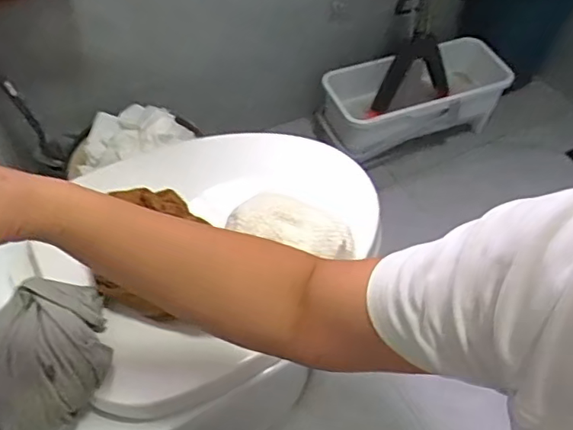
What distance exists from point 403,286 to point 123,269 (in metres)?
0.184

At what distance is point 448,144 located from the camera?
55.82 inches

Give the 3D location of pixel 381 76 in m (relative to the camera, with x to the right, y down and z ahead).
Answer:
(0.236, -0.344, 1.351)

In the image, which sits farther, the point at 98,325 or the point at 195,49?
the point at 195,49

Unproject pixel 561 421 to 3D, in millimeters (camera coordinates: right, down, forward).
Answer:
(133, 100, 263)

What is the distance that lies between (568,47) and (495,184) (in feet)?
1.537

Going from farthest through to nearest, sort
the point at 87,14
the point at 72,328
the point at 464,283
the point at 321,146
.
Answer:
1. the point at 87,14
2. the point at 321,146
3. the point at 72,328
4. the point at 464,283

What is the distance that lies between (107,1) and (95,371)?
0.873 m

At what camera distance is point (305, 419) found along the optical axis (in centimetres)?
98.1

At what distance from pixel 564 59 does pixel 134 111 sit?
120.8 centimetres

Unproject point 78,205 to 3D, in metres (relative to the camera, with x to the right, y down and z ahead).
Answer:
(-0.133, -0.006, 0.347)

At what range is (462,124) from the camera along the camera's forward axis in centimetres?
143.1

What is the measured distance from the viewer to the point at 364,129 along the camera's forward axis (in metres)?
1.247

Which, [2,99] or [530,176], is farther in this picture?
[530,176]

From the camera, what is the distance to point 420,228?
138.6 centimetres

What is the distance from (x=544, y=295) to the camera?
25.3 centimetres

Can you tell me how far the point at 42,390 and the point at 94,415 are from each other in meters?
0.094

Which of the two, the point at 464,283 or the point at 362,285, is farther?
the point at 362,285

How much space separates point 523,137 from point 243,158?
0.950m

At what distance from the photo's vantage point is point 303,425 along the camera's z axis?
3.213 feet

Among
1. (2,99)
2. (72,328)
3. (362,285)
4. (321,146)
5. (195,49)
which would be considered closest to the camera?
(362,285)

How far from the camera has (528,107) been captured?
1.498 m

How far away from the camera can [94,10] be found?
3.874 ft
